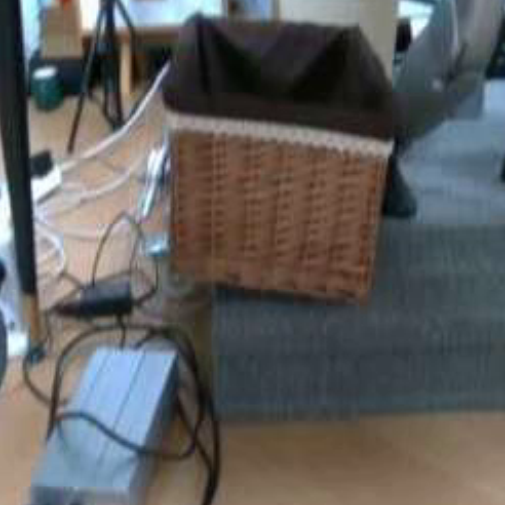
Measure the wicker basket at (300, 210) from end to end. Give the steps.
Real size ~ 28.4 cm
Edge pixels: (173, 194), (378, 221)
Size in the image = sqrt((378 - 173)**2 + (221 - 194)**2) = 207 px
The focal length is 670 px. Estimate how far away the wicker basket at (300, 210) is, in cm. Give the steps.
Depth = focal length * real size / size in the image = 670 * 28.4 / 207 = 91.9 cm
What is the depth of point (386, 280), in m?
1.00
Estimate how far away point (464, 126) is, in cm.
149.4
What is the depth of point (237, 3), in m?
2.17
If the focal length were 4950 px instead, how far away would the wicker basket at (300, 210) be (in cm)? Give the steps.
Depth = focal length * real size / size in the image = 4950 * 28.4 / 207 = 679.1 cm
